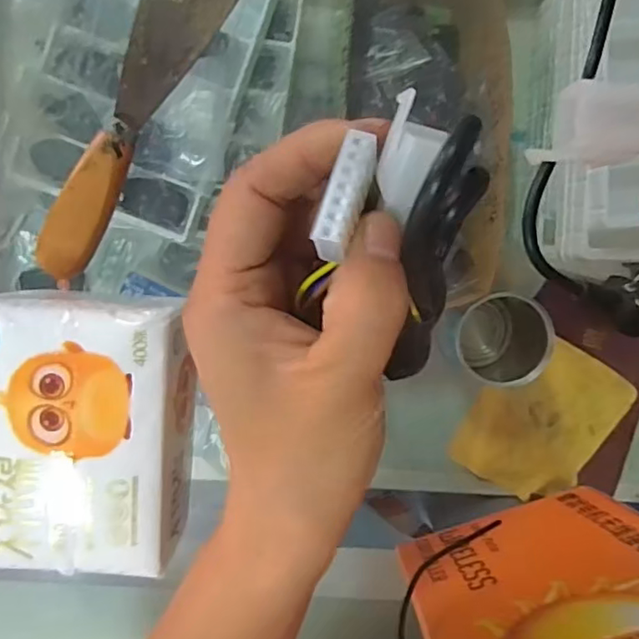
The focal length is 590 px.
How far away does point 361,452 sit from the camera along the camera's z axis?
16.0cm

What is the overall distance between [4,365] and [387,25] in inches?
17.55

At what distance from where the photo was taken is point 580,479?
0.624 m

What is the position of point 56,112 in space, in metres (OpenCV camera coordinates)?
(-0.239, -0.188, 0.534)

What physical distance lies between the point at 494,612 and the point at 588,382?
17.85 inches

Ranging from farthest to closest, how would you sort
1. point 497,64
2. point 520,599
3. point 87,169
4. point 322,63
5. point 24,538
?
point 322,63
point 497,64
point 87,169
point 24,538
point 520,599

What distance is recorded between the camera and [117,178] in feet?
0.959

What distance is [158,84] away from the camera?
0.970ft

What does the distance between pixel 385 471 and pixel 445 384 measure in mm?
111

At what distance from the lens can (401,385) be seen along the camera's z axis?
0.613 metres

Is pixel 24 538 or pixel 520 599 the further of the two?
pixel 24 538

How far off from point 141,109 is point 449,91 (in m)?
0.347

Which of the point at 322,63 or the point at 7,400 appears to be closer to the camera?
the point at 7,400

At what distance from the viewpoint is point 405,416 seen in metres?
0.619

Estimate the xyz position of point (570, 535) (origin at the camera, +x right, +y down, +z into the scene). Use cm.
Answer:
(11.3, 9.7, 26.7)

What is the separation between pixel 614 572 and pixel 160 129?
46.7 centimetres

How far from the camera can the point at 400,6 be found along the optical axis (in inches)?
21.31

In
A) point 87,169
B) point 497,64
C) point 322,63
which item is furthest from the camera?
point 322,63

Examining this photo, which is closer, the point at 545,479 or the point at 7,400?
the point at 7,400

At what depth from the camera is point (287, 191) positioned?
0.157m

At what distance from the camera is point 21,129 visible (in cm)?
53.1

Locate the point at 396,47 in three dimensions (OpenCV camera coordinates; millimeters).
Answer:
(68, -243, 529)

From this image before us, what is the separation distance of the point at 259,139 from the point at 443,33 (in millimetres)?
201
